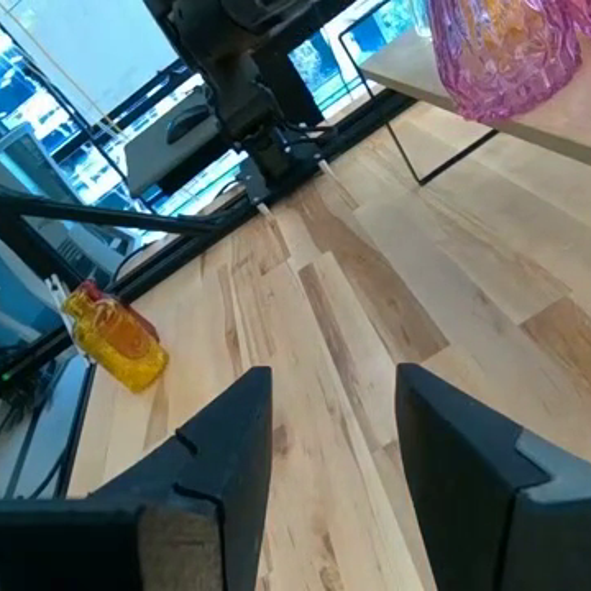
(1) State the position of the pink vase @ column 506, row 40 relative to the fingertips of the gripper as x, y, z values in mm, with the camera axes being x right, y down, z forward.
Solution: (101, -149, 159)
